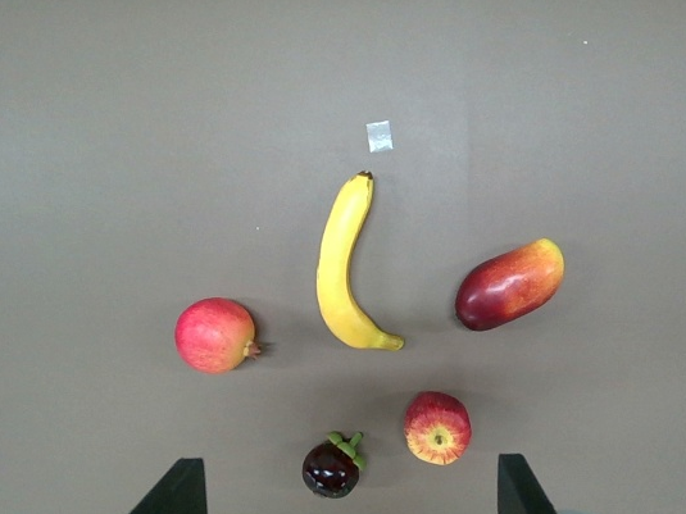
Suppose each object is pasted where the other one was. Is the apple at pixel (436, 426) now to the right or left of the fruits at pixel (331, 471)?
left
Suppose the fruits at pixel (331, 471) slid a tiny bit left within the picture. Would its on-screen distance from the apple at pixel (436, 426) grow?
yes
